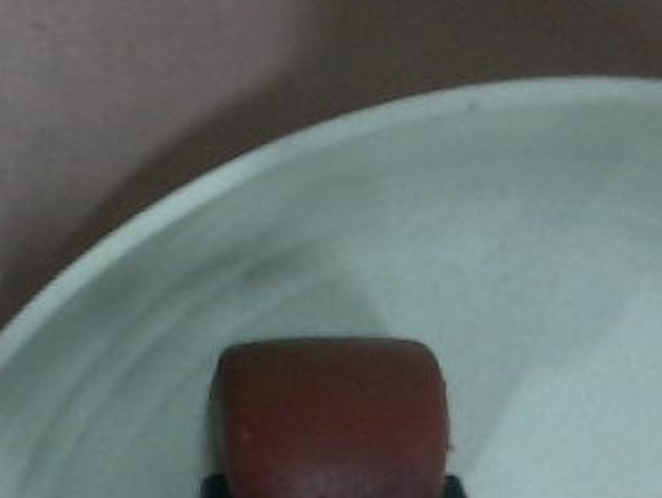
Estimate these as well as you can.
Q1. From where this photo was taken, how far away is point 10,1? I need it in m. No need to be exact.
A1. Roughly 0.14m from the viewpoint.

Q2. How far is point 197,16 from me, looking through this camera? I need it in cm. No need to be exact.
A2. Approximately 15cm.

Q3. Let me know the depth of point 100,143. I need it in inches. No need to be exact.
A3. Approximately 6in.

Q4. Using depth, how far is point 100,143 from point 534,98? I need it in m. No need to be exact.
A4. Around 0.06m, point to point.

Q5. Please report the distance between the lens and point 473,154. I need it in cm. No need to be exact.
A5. 15cm.

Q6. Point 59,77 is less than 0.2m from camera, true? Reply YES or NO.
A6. YES

